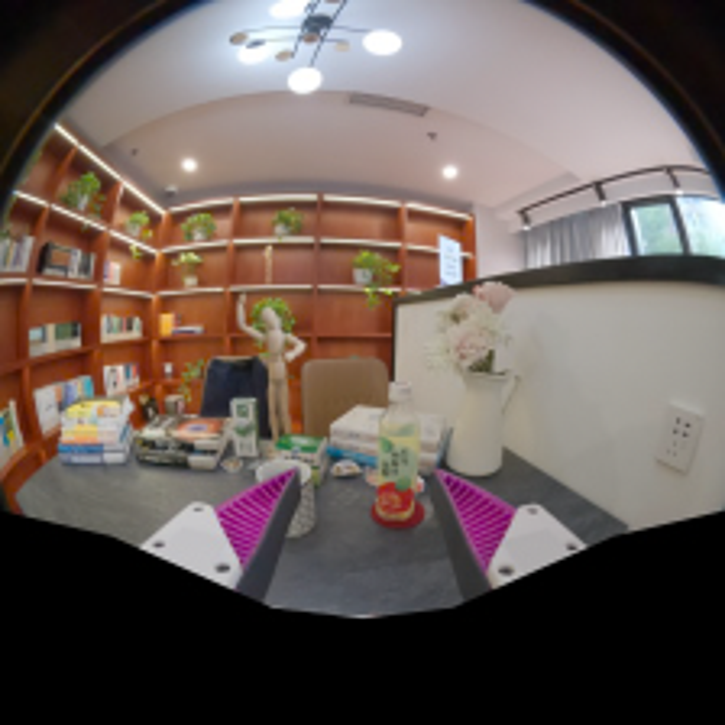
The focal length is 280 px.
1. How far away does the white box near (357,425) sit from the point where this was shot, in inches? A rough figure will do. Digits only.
23
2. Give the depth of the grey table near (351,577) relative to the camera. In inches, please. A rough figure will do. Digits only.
10
